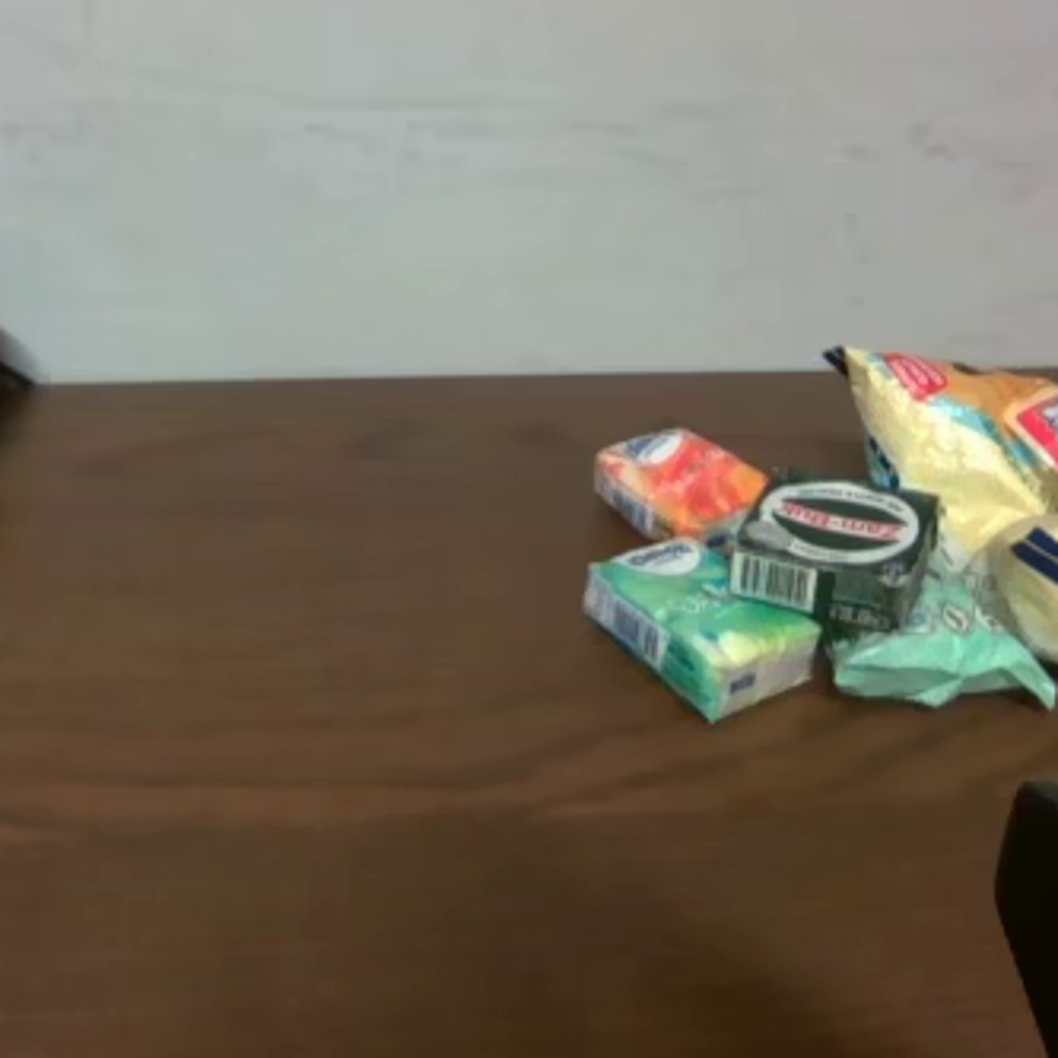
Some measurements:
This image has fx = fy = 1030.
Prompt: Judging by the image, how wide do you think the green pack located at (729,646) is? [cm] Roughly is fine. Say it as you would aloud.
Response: Four centimetres

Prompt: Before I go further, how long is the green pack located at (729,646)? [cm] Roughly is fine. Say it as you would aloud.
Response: Eight centimetres

